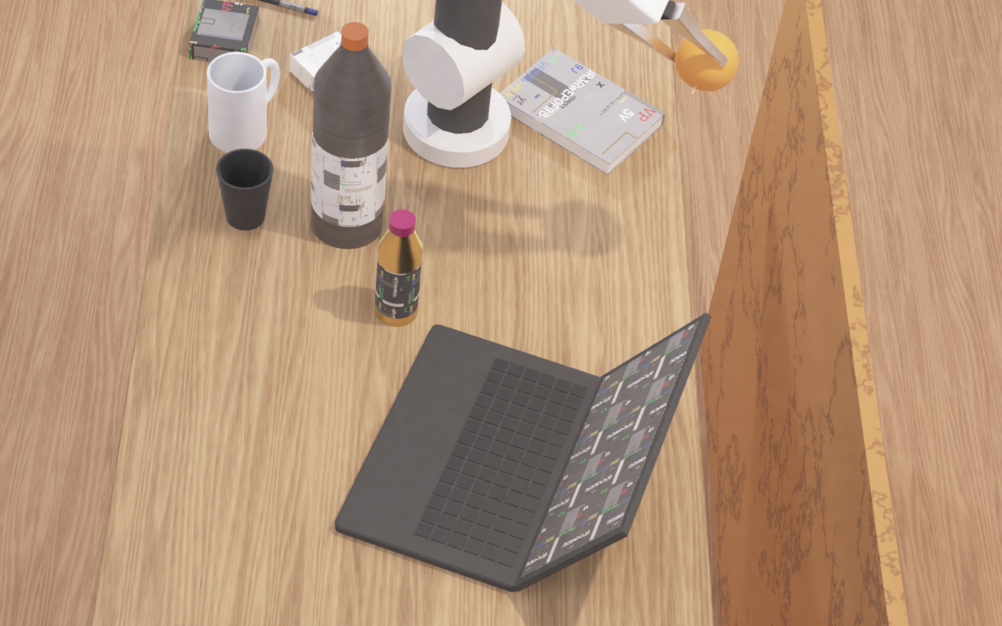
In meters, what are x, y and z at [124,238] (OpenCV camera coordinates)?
(-0.622, -0.124, 3.491)

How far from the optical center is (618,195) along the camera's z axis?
2628mm

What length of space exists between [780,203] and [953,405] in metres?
0.738

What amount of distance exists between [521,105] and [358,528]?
679 mm

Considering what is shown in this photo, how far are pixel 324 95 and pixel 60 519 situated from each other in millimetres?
1045

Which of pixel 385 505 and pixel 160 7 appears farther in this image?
pixel 160 7

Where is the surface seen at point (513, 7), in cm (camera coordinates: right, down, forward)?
(1.7, -41.1, 283.8)

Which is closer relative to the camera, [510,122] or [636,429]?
[636,429]

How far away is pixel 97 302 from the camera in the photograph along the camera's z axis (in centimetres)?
339.8

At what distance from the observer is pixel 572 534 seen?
218.6cm

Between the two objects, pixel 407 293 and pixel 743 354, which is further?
pixel 743 354

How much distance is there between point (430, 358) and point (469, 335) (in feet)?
0.190

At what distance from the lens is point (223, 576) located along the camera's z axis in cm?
222.1

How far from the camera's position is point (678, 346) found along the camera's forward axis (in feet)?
7.503

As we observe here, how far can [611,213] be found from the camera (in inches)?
102.66

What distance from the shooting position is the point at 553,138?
8.778ft

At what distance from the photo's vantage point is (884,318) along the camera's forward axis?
3517 millimetres

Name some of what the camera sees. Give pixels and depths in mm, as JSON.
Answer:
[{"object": "bottle", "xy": [398, 271], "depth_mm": 2386}, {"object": "mug", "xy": [239, 100], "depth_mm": 2550}]
